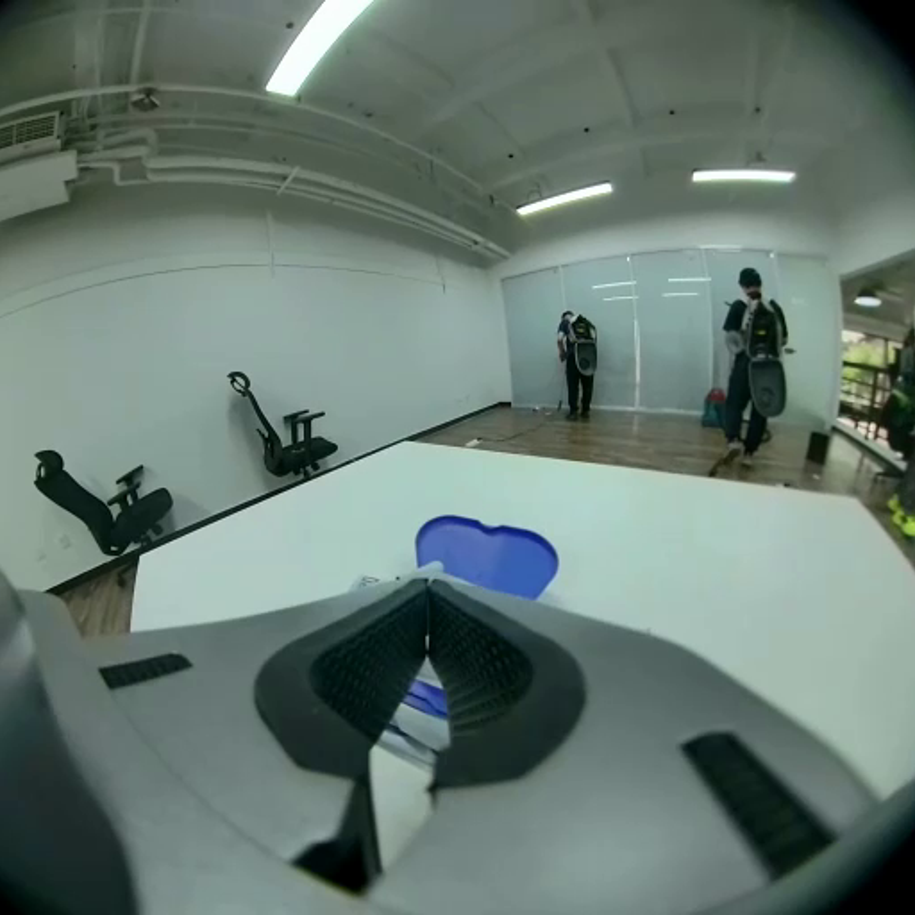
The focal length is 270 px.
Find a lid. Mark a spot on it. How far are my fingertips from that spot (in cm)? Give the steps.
Where the fingertips would meet: pixel (411, 580), depth ~ 10.7 cm
Lid: pixel (488, 551), depth ~ 19.3 cm
Ahead = object depth - fingertip depth = 19.3 - 10.7 = 8.6 cm
Right of the fingertips ~ 5.2 cm
Down from the fingertips ~ 2.0 cm
Distance = sqrt(ahead**2 + right**2 + down**2) = sqrt(8.6**2 + 5.2**2 + 2.0**2) = 10.2 cm
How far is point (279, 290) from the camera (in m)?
2.028
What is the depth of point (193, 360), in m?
1.654
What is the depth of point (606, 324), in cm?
328.0
